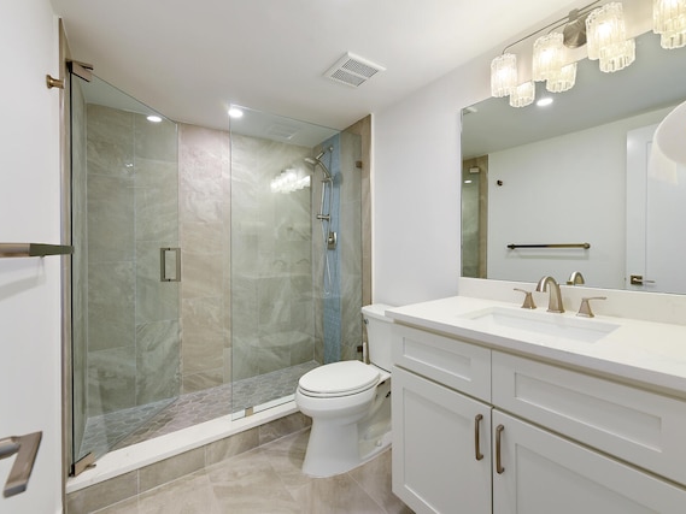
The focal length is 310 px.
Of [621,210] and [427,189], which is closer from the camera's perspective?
[621,210]

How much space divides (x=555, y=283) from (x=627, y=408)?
0.66m

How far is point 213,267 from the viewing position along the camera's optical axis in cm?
260

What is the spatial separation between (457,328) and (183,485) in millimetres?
1634

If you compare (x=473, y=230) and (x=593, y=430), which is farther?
(x=473, y=230)

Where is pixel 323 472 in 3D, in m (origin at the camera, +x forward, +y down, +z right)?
(1.66, 1.16, -0.10)

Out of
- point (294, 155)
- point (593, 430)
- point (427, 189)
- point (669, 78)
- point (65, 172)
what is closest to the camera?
point (593, 430)

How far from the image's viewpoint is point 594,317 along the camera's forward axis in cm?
121

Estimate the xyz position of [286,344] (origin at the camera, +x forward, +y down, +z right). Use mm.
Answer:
(2544, 721, -462)

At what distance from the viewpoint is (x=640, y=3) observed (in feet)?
3.75

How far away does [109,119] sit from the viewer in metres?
2.00

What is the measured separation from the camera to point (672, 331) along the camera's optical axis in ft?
3.21

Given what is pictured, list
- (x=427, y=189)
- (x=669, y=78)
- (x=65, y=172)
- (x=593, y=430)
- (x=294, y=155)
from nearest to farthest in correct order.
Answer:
(x=593, y=430) < (x=669, y=78) < (x=65, y=172) < (x=427, y=189) < (x=294, y=155)

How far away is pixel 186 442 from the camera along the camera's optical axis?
67.5 inches

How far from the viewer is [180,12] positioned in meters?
1.33

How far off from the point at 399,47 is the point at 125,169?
1.87m

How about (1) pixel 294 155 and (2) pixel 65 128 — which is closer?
(2) pixel 65 128

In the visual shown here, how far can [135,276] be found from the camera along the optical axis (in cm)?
213

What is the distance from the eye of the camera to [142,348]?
7.13ft

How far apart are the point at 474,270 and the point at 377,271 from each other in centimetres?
81

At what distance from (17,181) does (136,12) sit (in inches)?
35.5

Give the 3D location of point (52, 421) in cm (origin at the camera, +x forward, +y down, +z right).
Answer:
(125, 66, -115)

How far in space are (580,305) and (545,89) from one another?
98 cm
